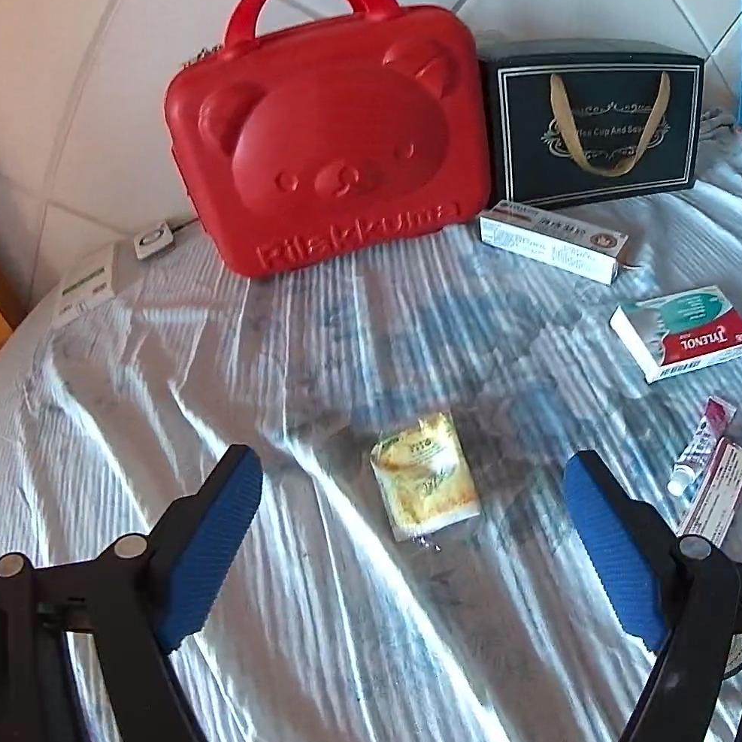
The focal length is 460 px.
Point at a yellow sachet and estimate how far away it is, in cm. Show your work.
Location: (426, 483)
Edge pixels: (379, 490), (466, 461)
Apparent size = √((466 - 379)² + (490 - 461)²) = 92 px
Actual size ≈ 5.6 cm
Depth = focal length · actual size / apparent size = 460 · 5.6 / 92 = 28.0 cm
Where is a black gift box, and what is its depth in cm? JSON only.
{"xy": [595, 122], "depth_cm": 42.6}
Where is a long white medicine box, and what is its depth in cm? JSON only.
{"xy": [554, 243], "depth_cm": 40.6}
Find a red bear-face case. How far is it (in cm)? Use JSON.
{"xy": [328, 152], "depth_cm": 36.5}
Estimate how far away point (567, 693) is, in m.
0.170
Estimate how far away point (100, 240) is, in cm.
61.3
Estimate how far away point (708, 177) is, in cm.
51.3
